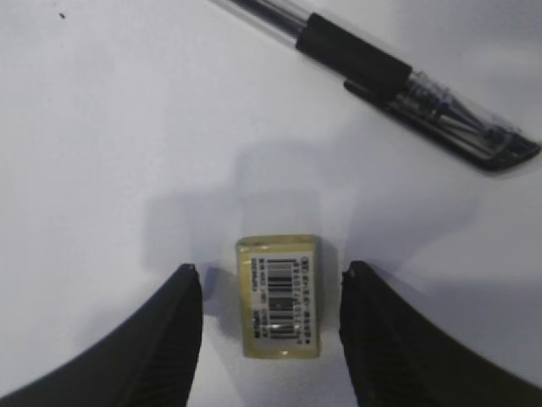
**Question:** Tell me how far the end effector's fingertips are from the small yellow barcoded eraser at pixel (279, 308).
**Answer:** I estimate 1.1 cm.

